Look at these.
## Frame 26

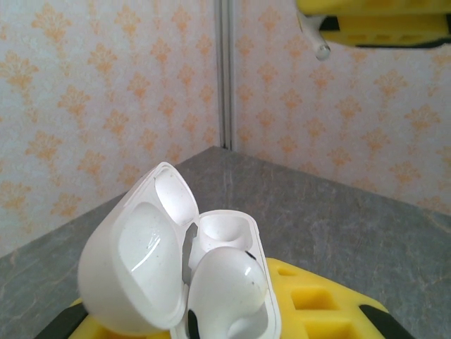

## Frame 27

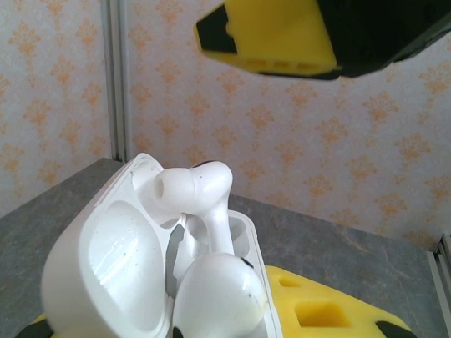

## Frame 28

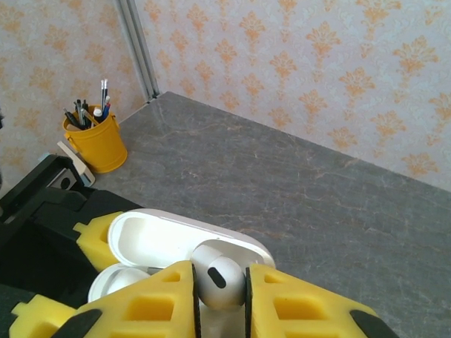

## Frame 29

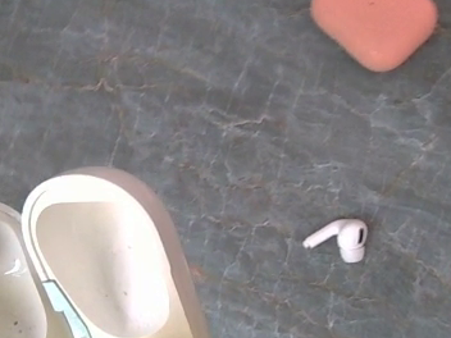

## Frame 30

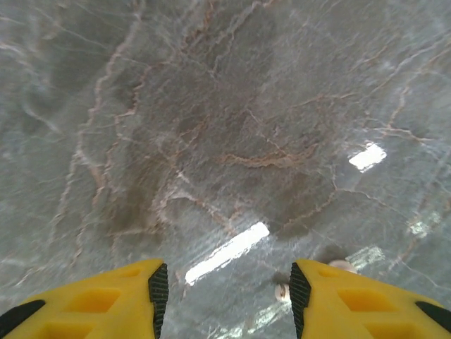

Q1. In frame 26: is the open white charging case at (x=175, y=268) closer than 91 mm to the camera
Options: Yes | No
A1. Yes

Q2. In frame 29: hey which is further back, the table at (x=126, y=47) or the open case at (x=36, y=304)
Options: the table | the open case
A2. the table

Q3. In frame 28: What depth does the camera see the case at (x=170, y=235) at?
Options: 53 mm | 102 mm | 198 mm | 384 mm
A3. 102 mm

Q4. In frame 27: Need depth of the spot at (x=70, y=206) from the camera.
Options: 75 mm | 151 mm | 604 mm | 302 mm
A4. 604 mm

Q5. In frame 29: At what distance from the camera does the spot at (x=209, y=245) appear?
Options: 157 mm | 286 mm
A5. 286 mm

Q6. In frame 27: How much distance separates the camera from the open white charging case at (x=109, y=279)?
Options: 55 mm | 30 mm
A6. 55 mm

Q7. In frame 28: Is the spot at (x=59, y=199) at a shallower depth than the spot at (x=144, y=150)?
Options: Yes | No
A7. Yes

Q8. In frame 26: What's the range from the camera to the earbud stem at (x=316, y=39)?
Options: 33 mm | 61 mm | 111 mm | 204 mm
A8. 111 mm

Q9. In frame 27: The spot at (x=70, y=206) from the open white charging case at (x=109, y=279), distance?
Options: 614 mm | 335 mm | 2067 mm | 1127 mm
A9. 614 mm

